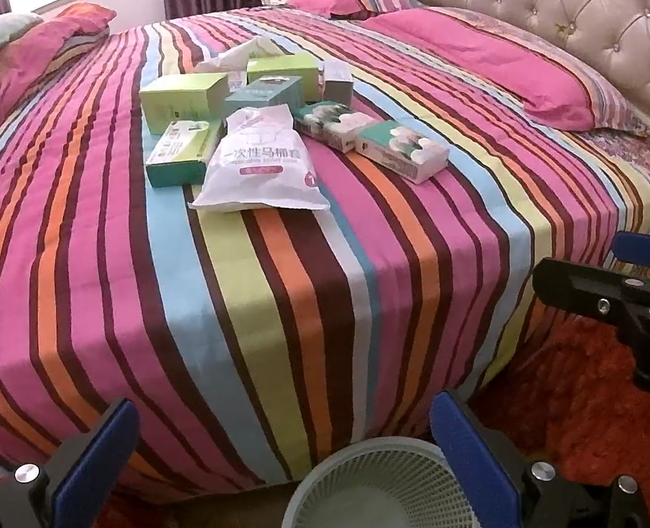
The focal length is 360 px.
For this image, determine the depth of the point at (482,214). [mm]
290 millimetres or so.
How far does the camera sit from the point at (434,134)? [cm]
Around 36.8 centimetres.
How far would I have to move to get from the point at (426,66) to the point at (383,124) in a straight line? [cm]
Looks like 41.4 centimetres.
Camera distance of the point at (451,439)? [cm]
Its depth is about 9.3 centimetres.
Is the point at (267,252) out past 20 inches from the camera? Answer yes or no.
No.
